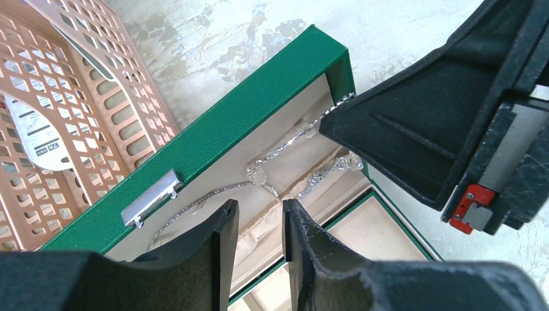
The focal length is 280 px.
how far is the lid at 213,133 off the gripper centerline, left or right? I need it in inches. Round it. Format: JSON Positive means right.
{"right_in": -1}
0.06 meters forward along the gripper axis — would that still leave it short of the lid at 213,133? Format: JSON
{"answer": false}
